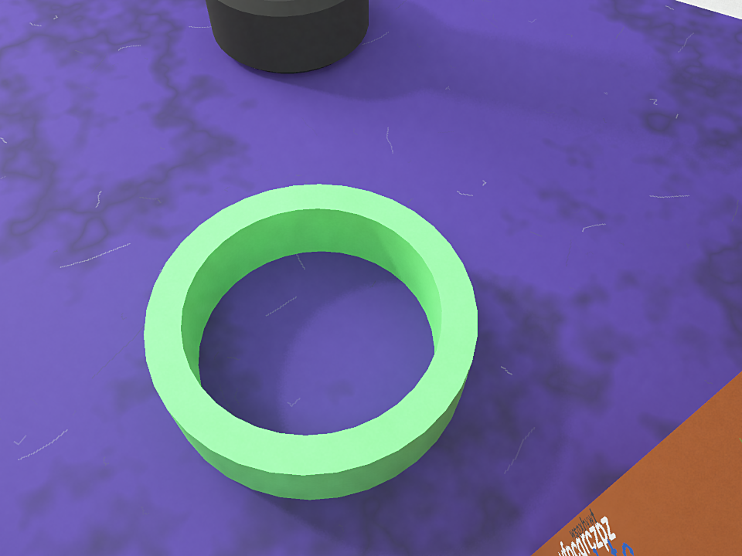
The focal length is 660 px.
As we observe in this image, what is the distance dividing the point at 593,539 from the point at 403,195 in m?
0.147

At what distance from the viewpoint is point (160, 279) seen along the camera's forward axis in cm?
19.7

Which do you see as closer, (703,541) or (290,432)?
(703,541)

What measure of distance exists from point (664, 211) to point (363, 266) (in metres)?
0.115

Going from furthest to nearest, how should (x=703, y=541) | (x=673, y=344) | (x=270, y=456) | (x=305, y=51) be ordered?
(x=305, y=51), (x=673, y=344), (x=270, y=456), (x=703, y=541)

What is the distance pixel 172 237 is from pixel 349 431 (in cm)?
10.6

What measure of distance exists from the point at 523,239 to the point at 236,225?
0.335 feet

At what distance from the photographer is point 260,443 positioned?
0.170 metres

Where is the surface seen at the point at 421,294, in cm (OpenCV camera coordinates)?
(1.7, 0.5, 21.7)

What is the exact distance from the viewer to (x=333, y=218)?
0.711 ft

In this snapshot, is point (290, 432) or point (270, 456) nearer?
point (270, 456)

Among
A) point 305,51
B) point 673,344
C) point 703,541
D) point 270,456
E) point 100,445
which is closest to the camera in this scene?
point 703,541

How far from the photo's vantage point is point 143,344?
212 mm

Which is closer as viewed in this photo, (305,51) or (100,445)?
(100,445)

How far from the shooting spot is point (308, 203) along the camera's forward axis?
0.702ft

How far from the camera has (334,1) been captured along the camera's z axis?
0.260 meters

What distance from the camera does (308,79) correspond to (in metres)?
0.282

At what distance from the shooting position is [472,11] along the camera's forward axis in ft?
1.015

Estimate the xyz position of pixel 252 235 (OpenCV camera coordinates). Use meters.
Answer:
(-0.039, -0.014, 0.214)

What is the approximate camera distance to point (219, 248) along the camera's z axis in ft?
0.673

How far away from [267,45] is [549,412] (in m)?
0.180

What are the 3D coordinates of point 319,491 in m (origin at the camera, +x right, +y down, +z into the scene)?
(-0.014, 0.059, 0.180)

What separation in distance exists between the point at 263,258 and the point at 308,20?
3.99 inches
